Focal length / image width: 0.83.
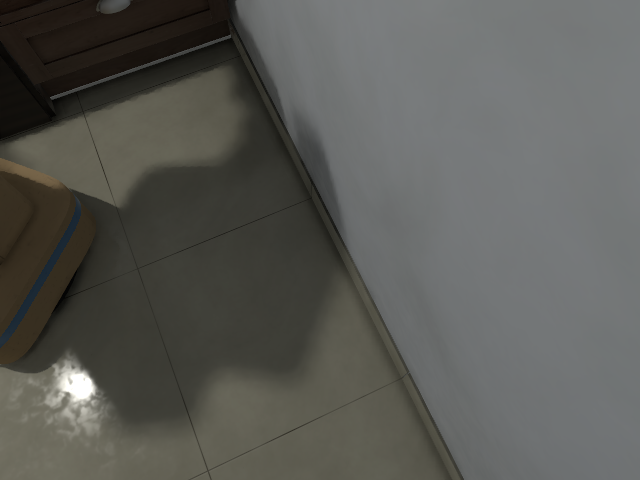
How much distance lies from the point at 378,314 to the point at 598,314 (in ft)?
3.06

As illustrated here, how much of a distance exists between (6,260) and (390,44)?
3.788ft

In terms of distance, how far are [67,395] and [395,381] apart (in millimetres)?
885

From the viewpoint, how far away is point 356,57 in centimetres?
84.4

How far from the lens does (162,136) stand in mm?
1740

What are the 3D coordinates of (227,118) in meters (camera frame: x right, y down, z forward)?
(-0.305, -0.400, 1.766)

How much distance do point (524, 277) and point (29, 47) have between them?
4.916 feet

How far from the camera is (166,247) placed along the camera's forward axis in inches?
62.93

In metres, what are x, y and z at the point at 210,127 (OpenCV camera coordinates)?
(-0.358, -0.368, 1.753)

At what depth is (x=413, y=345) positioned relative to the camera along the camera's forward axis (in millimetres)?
1229

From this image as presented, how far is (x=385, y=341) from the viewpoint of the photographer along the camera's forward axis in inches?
57.88

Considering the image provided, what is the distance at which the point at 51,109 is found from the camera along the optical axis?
1734 millimetres

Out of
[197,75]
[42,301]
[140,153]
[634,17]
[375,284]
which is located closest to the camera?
[634,17]

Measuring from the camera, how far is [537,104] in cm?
47.3

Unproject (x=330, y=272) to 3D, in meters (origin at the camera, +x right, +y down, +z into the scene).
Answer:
(0.031, 0.095, 1.572)

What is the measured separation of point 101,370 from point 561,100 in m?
1.38

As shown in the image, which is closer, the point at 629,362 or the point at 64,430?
the point at 629,362

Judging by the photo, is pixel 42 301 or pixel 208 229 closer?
pixel 42 301

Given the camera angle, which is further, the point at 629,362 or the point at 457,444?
the point at 457,444

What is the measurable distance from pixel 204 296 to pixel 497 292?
1.02 meters

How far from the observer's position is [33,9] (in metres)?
1.42

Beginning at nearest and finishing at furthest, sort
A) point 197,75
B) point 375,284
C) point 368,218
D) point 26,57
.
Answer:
point 368,218 → point 375,284 → point 26,57 → point 197,75

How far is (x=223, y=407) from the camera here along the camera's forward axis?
4.697ft
